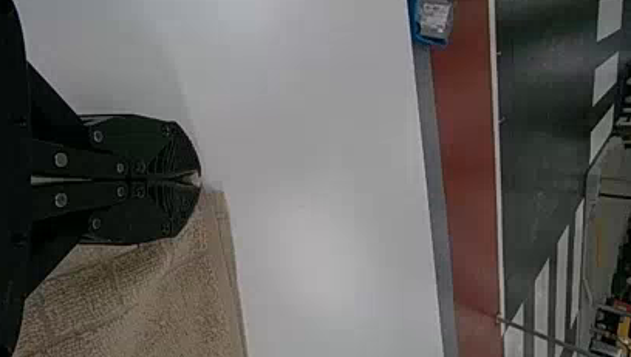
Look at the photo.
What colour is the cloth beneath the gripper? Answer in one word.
Beige

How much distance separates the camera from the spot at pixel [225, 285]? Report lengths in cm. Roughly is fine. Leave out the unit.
23

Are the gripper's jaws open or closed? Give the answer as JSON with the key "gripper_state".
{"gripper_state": "closed"}

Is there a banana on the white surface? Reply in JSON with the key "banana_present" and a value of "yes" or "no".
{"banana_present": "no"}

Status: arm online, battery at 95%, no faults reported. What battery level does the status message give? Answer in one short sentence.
The battery is at 95%.

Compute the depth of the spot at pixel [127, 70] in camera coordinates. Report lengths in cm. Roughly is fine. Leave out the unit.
18

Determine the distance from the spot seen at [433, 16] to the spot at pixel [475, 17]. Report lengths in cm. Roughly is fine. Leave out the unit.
80

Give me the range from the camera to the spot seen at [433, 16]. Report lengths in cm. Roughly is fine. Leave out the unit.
165

